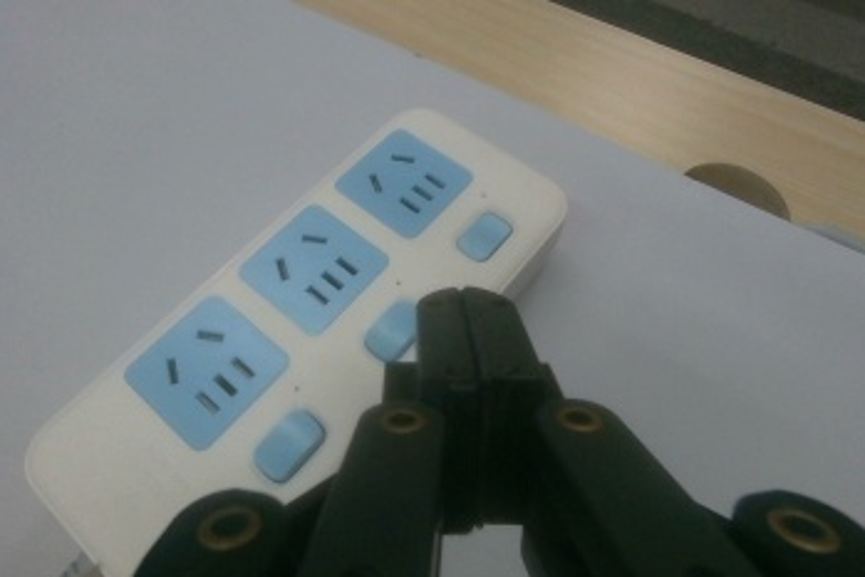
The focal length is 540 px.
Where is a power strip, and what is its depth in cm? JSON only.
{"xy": [226, 404], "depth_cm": 14.5}
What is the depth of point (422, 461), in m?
0.065
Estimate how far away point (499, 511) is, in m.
0.082
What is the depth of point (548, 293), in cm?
19.4
